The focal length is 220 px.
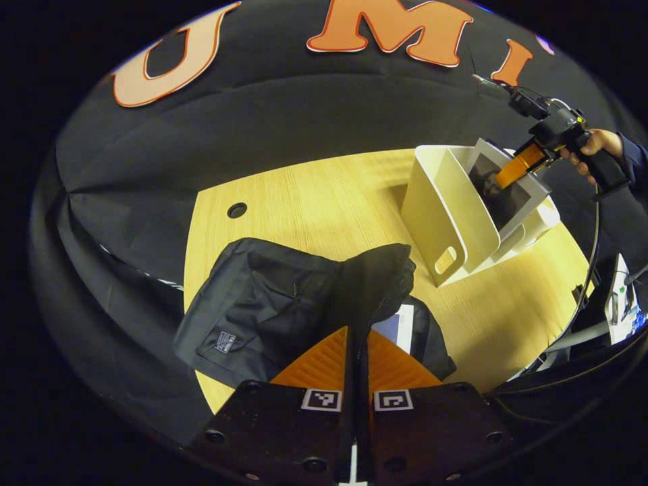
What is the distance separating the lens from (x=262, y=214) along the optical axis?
51.7 centimetres

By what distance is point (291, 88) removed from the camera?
1.117 feet

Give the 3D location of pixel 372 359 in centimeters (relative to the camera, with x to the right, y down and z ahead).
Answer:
(2.4, 7.0, 9.7)

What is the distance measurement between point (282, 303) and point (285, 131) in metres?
0.44

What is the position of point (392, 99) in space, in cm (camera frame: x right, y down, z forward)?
(15.2, -39.8, 39.5)

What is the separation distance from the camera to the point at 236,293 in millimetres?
354

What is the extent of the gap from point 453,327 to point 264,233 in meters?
0.46

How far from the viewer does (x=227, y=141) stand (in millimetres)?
442

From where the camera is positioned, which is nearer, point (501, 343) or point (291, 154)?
point (501, 343)

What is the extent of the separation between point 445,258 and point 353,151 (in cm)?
42.3

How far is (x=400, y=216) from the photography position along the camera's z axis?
1.559 feet

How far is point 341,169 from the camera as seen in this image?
0.58 m

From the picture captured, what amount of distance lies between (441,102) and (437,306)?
0.58m

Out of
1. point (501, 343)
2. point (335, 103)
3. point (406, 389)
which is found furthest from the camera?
point (335, 103)

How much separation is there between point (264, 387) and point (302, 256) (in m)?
0.33

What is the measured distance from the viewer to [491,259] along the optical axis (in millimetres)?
384

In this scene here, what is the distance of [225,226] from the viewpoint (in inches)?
20.12

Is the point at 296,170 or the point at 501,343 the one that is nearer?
the point at 501,343

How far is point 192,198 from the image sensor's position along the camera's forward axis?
589mm

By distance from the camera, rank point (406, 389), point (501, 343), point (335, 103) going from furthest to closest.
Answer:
1. point (335, 103)
2. point (501, 343)
3. point (406, 389)

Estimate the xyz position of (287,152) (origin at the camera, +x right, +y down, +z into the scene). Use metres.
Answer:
(-0.105, -0.278, 0.534)

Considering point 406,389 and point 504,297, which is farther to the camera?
point 504,297

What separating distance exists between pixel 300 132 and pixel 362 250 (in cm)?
36.2
